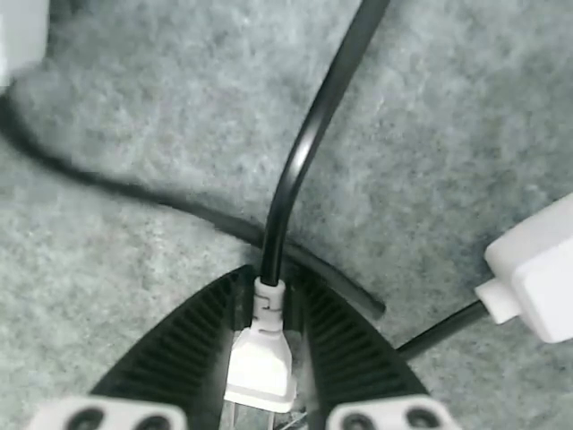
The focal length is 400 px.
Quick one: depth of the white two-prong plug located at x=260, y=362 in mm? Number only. 118
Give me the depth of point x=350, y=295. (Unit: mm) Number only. 120
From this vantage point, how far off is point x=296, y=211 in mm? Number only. 113
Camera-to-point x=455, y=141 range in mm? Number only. 107
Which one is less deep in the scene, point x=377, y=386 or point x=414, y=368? point x=377, y=386
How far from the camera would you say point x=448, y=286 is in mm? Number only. 121
